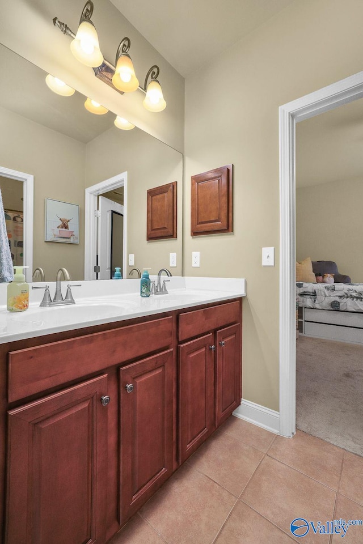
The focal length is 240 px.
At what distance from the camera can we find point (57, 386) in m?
0.70

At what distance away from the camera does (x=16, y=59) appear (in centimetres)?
113

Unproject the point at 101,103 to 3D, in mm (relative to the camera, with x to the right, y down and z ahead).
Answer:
(-478, -1008, 1467)

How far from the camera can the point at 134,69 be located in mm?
1673

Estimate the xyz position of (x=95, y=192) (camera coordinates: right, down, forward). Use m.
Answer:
(-0.52, -0.47, 1.47)

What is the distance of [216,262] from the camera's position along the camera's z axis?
185cm

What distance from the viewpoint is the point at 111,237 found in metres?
1.59

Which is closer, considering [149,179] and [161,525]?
[161,525]

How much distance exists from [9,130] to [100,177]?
48cm

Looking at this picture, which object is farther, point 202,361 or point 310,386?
point 310,386

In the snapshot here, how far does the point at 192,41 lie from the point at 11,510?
256cm

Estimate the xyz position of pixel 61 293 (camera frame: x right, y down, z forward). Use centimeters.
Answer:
(-60, 11, 123)

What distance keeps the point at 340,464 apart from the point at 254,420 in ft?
1.60

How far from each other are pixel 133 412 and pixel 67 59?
1741 millimetres

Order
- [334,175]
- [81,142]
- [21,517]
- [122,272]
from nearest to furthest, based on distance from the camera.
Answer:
[21,517], [81,142], [122,272], [334,175]

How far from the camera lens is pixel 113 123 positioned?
153 cm

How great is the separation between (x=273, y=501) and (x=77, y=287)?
137 cm

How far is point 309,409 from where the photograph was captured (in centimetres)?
177

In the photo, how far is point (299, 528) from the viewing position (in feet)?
3.14

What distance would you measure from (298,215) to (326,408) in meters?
4.86

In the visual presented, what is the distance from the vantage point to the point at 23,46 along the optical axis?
1146mm

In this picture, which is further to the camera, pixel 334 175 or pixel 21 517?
pixel 334 175

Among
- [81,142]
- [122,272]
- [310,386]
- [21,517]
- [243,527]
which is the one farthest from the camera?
[310,386]
